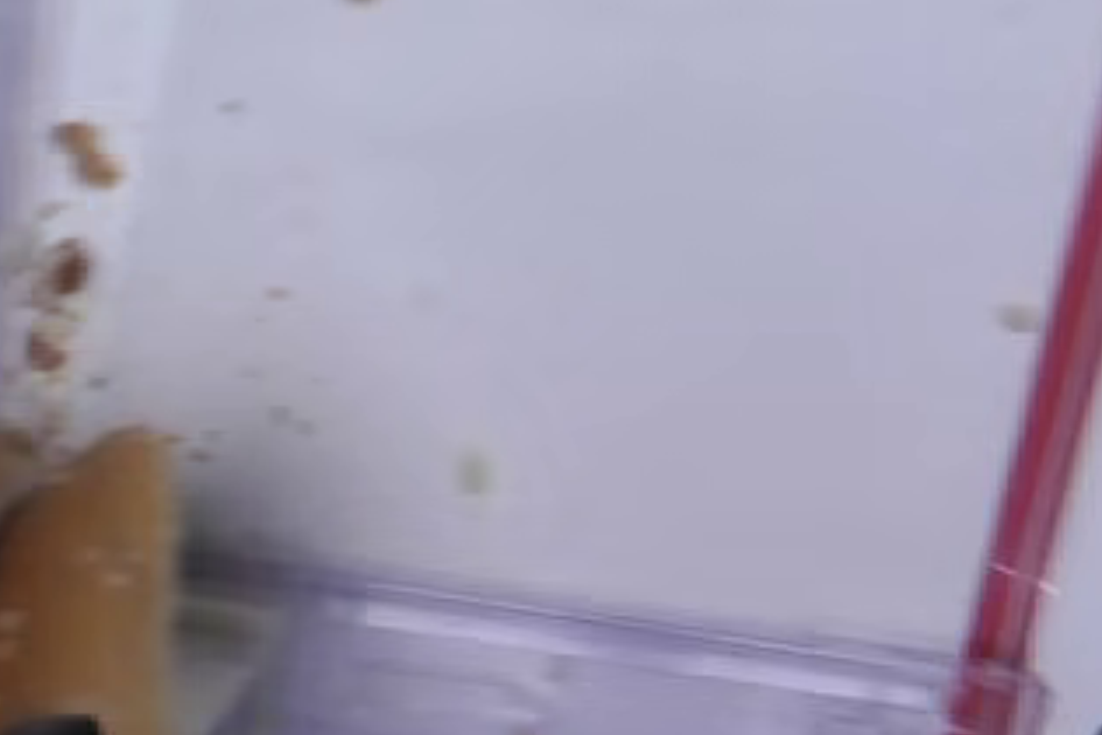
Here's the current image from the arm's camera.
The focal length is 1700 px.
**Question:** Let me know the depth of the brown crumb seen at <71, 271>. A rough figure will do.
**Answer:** 258 mm.

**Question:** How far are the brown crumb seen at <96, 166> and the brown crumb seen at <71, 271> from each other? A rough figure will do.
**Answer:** 17 mm.

